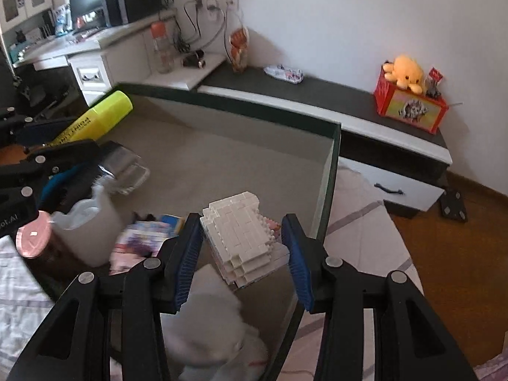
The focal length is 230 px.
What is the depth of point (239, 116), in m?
0.231
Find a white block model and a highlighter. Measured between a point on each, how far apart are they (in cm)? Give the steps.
White block model: at (246, 249), depth ≈ 8.9 cm
Highlighter: at (100, 119), depth ≈ 14.0 cm
Offset across the image ≈ 12.3 cm
Depth offset = 14.0 − 8.9 = 5.1 cm
Distance = √(offset across the image² + depth offset²) = √(12.3² + 5.1²) = 13.3 cm
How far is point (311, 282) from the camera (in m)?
0.069
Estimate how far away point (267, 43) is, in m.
1.017
